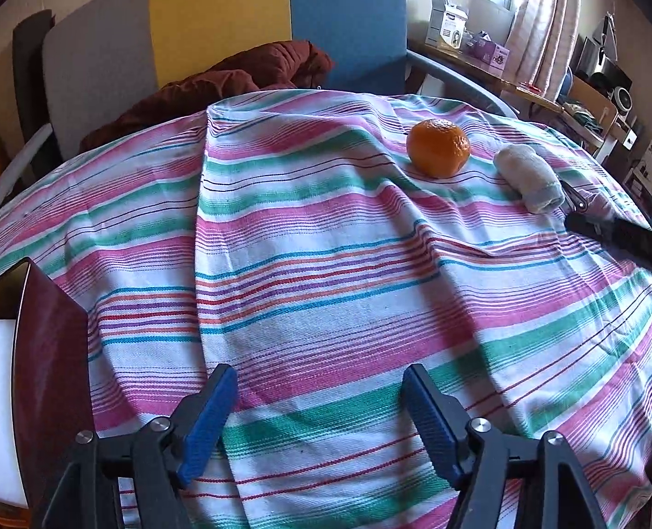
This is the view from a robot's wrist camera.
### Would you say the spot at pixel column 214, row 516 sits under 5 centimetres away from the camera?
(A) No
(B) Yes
(A) No

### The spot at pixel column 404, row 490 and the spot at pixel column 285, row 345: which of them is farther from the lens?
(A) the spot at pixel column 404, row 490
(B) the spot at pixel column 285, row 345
(B) the spot at pixel column 285, row 345

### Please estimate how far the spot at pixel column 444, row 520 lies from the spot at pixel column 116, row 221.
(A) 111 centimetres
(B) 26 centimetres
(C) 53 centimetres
(B) 26 centimetres

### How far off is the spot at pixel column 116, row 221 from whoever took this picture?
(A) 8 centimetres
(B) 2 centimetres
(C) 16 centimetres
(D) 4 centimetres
(C) 16 centimetres

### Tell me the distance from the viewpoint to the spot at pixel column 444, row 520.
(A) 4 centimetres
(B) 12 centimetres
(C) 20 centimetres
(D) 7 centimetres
(D) 7 centimetres

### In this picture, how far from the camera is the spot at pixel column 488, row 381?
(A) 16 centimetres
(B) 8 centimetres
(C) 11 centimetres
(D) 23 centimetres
(C) 11 centimetres

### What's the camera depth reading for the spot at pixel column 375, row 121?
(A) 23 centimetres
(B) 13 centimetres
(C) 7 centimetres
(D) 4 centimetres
(A) 23 centimetres

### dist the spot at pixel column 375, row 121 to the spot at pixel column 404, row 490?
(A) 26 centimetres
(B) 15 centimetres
(A) 26 centimetres

